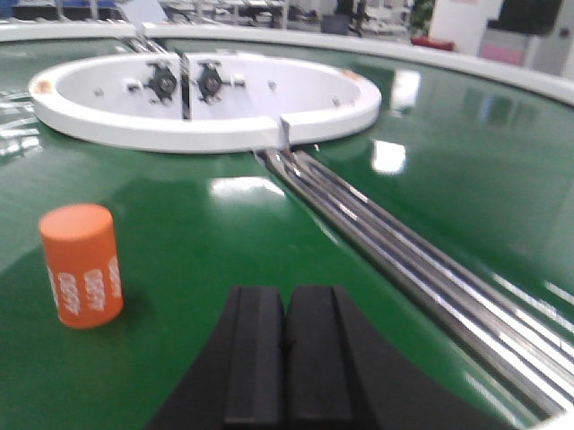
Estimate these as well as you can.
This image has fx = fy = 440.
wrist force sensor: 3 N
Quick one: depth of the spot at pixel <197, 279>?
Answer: 37.7cm
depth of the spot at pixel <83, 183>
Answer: 51.7cm
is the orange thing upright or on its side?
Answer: Upright.
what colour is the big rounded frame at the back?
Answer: It's white.
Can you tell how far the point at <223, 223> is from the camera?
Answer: 46.1cm
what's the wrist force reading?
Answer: The wrist force sensor reads 3 N.
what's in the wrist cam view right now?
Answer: A glossy green surface with an orange cylindrical object on the left, metal rails running along the right, a white rounded frame at the back, and dark gripper fingers at the bottom.
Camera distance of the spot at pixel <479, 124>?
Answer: 84.2cm
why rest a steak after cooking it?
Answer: Resting lets the juices settle so less runs out when you cut it.
